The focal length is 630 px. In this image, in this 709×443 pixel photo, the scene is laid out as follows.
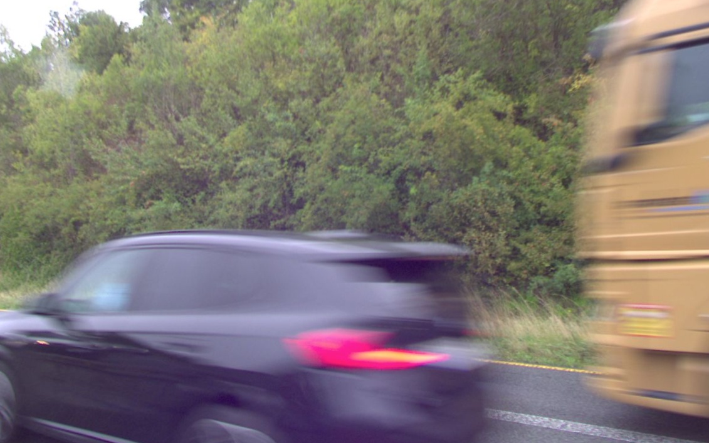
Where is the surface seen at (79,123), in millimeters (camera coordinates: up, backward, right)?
(4108, -25639, -11702)

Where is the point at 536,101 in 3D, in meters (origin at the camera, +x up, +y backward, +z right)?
(2.48, -14.18, 3.85)

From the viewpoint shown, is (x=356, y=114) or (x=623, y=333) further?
(x=356, y=114)

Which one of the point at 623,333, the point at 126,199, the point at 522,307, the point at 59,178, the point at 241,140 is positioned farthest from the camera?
the point at 59,178

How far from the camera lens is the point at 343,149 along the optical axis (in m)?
14.1

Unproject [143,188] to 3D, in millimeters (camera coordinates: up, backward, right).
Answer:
(1104, -20708, -7212)

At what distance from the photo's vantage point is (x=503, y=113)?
1508 centimetres

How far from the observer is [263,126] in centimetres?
1789

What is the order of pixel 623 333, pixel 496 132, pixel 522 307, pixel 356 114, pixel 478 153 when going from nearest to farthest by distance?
pixel 522 307 → pixel 623 333 → pixel 496 132 → pixel 478 153 → pixel 356 114

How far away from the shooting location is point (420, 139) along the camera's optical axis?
15118mm

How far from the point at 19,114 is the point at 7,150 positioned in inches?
89.3

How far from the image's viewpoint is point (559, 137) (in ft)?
44.6

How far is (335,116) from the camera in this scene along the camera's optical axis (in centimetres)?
1612

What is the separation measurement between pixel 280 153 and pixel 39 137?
1672 centimetres

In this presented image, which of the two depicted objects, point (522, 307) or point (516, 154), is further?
point (516, 154)

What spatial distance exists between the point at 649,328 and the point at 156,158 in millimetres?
17284

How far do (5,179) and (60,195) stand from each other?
931cm

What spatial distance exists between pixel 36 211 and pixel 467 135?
16.4m

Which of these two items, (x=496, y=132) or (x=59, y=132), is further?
(x=59, y=132)

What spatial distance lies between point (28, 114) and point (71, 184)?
13.0 metres

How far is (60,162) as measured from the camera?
2652cm

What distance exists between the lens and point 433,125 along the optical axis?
1300 centimetres

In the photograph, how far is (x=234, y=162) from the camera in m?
17.4
